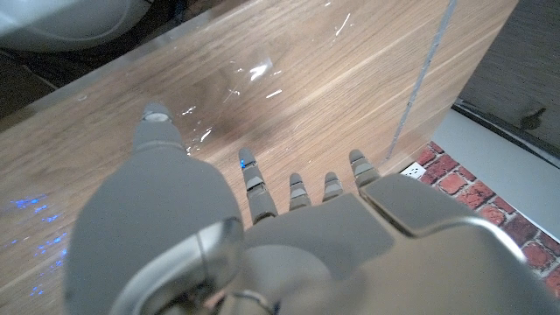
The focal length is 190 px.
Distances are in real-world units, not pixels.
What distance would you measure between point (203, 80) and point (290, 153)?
0.544ft

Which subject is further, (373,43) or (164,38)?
(373,43)

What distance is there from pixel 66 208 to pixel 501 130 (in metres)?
2.210

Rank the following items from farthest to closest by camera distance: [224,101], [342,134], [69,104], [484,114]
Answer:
[484,114]
[342,134]
[224,101]
[69,104]

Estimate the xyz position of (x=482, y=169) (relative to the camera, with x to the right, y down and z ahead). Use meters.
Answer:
(1.418, 0.042, 1.334)

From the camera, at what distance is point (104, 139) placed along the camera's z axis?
15.7cm

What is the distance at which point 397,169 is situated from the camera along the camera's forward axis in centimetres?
69.7

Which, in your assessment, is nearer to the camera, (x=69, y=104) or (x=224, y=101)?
(x=69, y=104)

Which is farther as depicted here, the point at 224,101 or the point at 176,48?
the point at 224,101

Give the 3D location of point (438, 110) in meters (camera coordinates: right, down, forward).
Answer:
(0.433, -0.127, 0.516)

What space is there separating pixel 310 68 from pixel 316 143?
0.421 ft

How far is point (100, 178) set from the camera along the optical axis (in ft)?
0.579

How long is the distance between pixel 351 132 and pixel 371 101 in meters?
0.057

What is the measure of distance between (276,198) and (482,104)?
6.375 ft

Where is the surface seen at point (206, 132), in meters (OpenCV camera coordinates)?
(-0.072, -0.029, 0.201)

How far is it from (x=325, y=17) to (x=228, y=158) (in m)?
0.172

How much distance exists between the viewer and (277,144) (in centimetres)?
27.3

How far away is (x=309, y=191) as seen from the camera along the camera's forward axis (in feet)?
1.413

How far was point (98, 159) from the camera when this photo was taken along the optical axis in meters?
0.165

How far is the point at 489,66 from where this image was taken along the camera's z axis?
1314mm

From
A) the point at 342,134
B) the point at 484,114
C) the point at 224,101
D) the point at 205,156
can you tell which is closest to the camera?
the point at 224,101

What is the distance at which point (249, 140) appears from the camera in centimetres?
24.0

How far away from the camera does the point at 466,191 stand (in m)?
0.722
